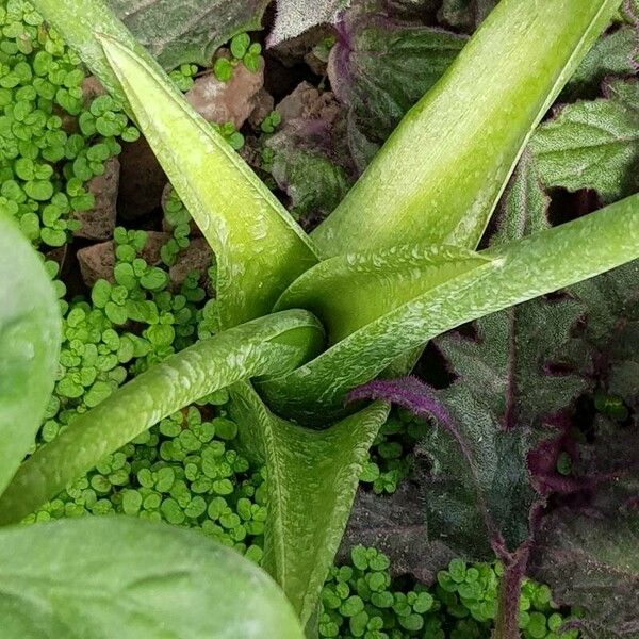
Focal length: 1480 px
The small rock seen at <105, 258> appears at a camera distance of 39.2cm.
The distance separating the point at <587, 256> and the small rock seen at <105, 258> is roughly 16.1cm.
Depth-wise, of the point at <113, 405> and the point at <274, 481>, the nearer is the point at <113, 405>.
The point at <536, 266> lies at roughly 27.6cm from the camera.
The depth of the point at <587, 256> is 27.0cm.
